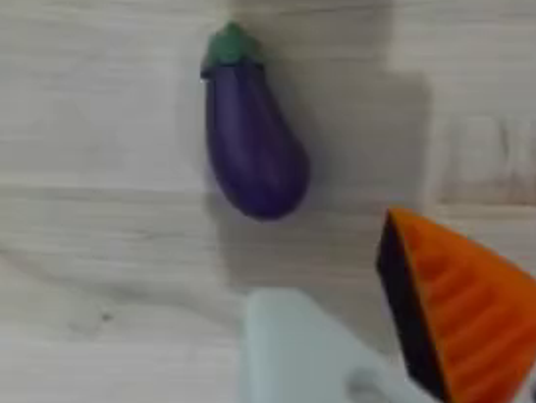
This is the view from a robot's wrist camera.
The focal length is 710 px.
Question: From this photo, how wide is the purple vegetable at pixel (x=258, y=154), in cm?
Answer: approximately 3.8 cm

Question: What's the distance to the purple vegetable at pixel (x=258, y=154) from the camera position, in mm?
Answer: approximately 331 mm

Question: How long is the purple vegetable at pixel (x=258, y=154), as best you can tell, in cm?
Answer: approximately 8.7 cm

